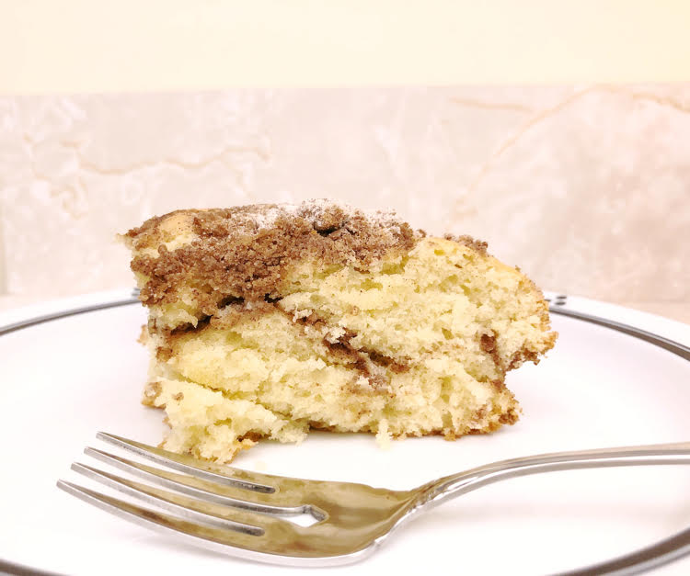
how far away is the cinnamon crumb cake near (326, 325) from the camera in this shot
roughly 0.227 meters
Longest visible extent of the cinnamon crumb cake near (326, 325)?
roughly 0.093 meters
